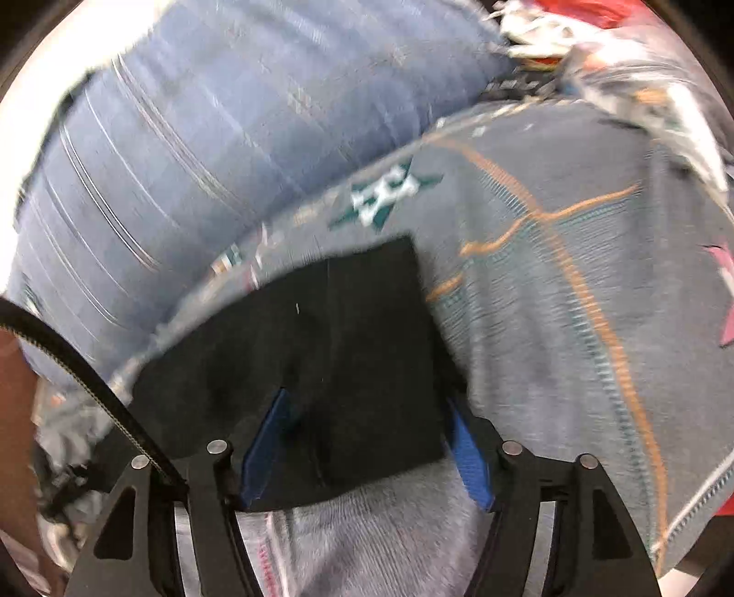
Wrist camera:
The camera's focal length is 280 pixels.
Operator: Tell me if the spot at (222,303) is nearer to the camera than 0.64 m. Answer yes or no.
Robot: Yes.
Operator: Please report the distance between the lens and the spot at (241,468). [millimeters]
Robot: 66 mm.
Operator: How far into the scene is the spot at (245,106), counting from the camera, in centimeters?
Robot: 25.3 cm.
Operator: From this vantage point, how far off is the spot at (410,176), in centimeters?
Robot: 22.4 cm.
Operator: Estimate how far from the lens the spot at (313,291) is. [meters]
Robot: 0.158 m.
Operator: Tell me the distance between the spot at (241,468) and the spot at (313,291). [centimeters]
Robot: 10.8 cm.
